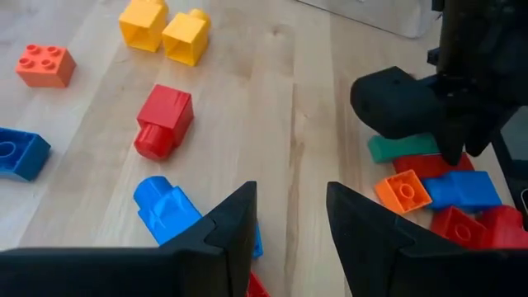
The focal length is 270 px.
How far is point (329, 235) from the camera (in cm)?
22.0
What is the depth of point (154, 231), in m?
0.172
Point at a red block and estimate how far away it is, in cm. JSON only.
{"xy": [166, 115], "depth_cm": 21.3}
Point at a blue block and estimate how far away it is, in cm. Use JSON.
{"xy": [25, 148], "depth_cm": 19.6}
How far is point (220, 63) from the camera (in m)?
0.289
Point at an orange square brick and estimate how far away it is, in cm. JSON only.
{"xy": [46, 65], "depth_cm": 22.6}
